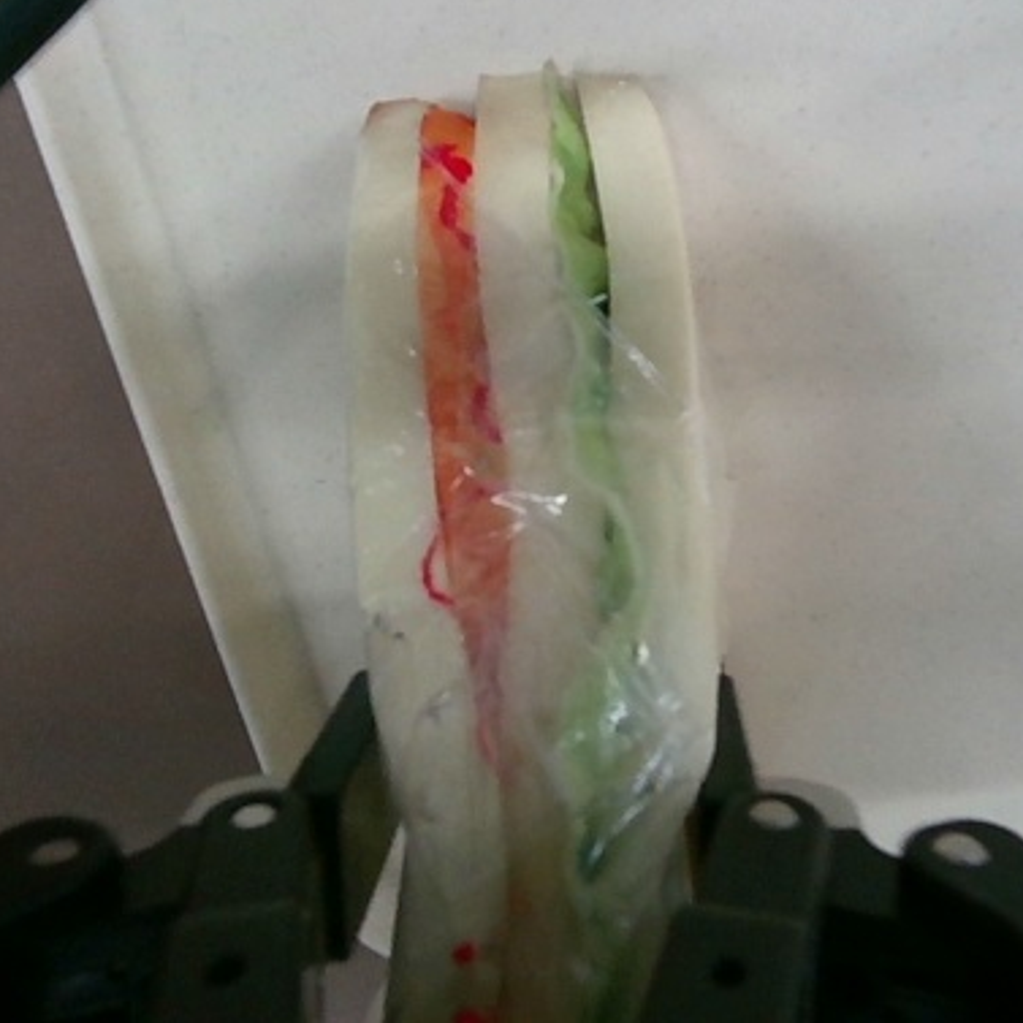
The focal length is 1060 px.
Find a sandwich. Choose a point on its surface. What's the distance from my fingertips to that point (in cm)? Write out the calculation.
Where the fingertips would meet: at (547, 723), depth ≈ 16.3 cm
Sandwich: at (527, 535), depth ≈ 12.8 cm
Forward = object depth − fingertip depth = 12.8 − 16.3 = -3.5 cm
Right of the fingertips ≈ 0.0 cm
Down from the fingertips ≈ -3.4 cm
Total distance = √(forward² + right² + down²) = √((-3.5)² + 0.0² + (-3.4)²) = 4.9 cm
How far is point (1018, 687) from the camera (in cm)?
19.7
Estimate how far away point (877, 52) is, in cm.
16.5
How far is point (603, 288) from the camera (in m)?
0.140
